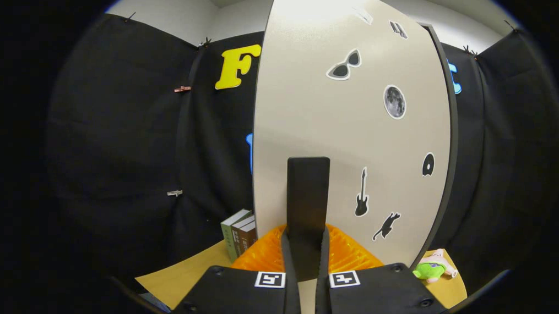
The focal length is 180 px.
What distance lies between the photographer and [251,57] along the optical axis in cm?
90.7

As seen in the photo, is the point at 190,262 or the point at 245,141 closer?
the point at 190,262

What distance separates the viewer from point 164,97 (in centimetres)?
86.9

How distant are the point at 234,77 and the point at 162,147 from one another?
62.4 centimetres

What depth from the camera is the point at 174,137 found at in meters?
0.967

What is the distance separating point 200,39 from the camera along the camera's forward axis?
1.007 metres

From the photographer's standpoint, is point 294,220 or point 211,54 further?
point 211,54

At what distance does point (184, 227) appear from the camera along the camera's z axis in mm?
980

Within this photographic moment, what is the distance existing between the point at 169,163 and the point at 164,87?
20.27 inches

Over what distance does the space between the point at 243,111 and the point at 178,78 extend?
0.541 m

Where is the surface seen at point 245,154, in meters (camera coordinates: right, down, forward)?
(-0.184, -0.013, 0.971)

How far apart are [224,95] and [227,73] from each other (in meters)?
0.168

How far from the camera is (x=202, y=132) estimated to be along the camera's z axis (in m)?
0.996

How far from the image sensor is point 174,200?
957mm

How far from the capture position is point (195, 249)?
39.34 inches

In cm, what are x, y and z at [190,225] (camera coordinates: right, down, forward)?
(-60.4, 51.0, 100.7)

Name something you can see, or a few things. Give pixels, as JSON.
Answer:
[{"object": "pale cabinet door", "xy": [347, 126]}, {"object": "wooden tabletop", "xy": [188, 277]}]
